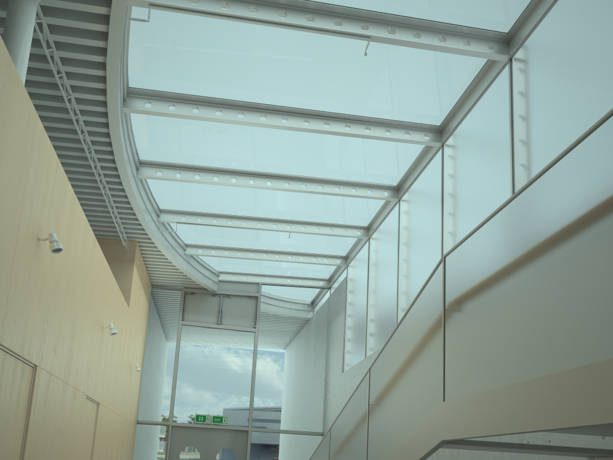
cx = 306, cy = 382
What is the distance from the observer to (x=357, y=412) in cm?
516

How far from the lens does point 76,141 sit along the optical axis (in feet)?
22.7

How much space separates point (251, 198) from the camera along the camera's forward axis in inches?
374

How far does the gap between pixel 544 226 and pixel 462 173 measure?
4.91 metres

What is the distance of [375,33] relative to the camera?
5510 mm

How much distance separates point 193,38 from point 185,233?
5547 millimetres

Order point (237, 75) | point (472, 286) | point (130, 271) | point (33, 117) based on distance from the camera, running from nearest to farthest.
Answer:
point (472, 286), point (33, 117), point (237, 75), point (130, 271)

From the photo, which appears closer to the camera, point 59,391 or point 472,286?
point 472,286

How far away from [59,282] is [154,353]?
24.7ft

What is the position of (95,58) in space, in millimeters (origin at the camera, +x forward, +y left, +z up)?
(5399, 2240, 3430)

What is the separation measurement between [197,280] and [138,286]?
190cm

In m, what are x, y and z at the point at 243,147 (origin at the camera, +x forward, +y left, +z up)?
(7.88, 0.97, 3.64)

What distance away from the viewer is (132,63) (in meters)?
6.12

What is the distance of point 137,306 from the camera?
36.4 feet

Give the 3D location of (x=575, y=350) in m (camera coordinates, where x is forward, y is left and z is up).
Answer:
(2.13, -1.13, 0.13)

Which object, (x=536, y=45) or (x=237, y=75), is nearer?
(x=536, y=45)

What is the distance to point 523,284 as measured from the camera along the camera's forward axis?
2535 millimetres

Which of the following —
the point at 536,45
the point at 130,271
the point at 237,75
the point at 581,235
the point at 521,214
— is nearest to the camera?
the point at 581,235

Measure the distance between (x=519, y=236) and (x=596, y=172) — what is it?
532mm

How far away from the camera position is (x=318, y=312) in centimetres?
1393

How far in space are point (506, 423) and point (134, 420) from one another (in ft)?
35.6

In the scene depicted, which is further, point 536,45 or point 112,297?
point 112,297

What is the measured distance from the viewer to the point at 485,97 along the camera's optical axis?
6326mm
